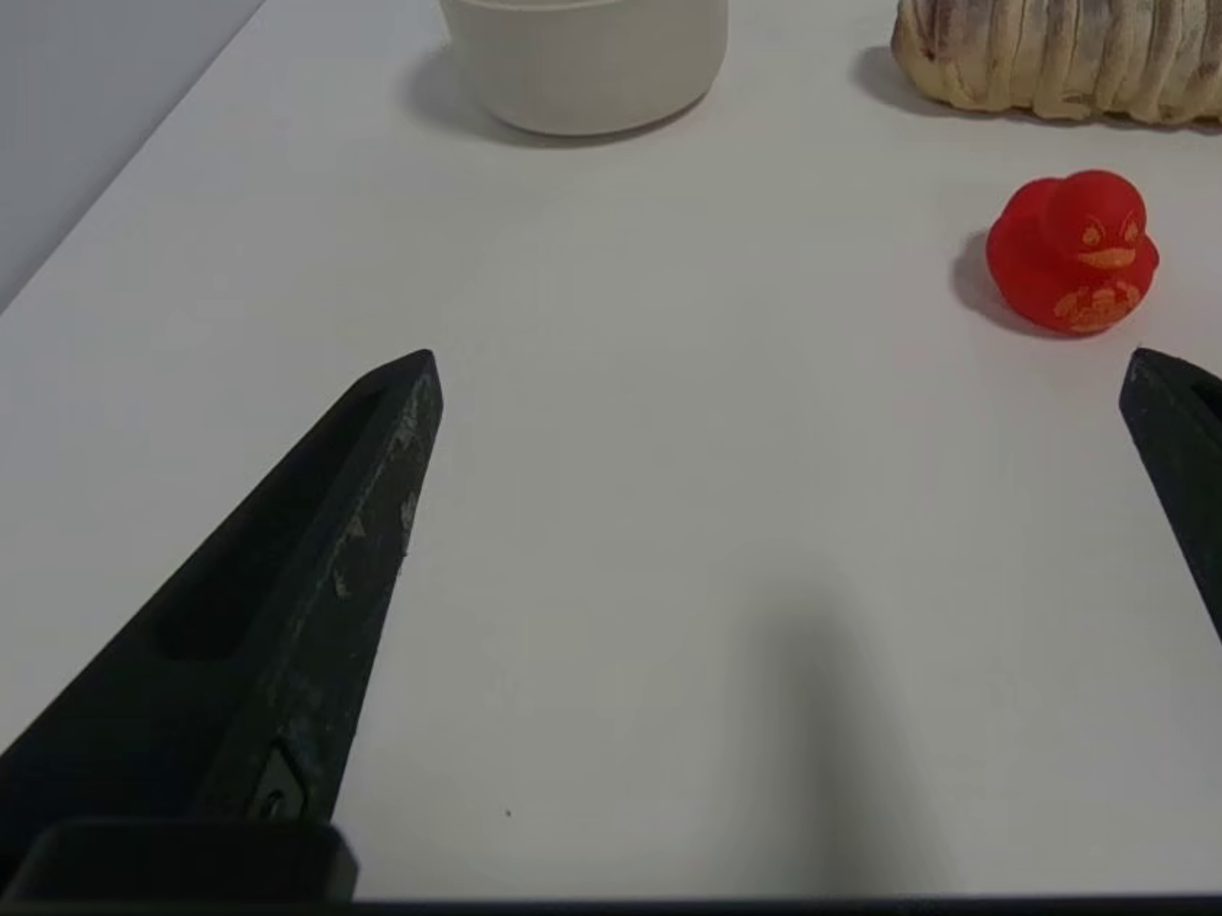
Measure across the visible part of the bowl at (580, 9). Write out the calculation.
True size ≈ 10.1 cm
Edges: (445, 26), (726, 11)
Size in the image = √((726 - 445)² + (26 - 11)²) = 281 px
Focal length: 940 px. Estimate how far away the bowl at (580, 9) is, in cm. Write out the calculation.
Depth = focal length · true size / size in the image = 940 · 10.1 / 281 = 33.8 cm
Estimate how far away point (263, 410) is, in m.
0.269
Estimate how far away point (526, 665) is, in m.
0.205
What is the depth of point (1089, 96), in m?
0.330
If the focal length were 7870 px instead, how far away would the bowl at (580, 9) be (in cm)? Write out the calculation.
Depth = focal length · true size / size in the image = 7870 · 10.1 / 281 = 282.9 cm
